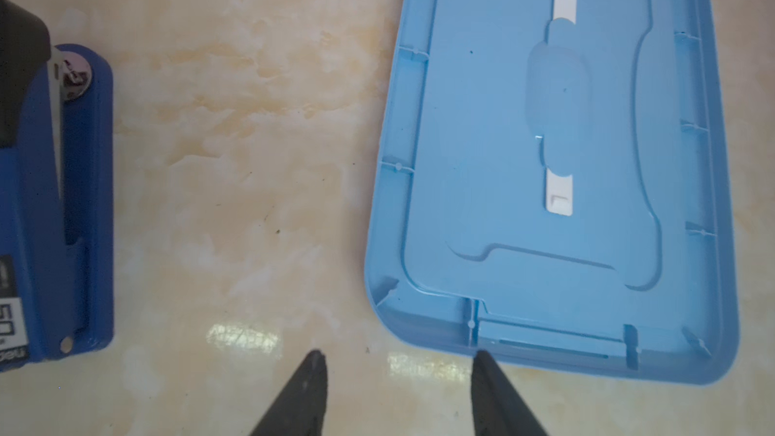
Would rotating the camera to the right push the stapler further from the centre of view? Yes
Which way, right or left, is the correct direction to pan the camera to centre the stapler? Left
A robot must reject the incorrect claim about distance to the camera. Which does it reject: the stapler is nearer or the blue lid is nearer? The blue lid is nearer
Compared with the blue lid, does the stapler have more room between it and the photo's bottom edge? No
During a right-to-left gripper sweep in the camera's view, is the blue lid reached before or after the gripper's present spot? Before
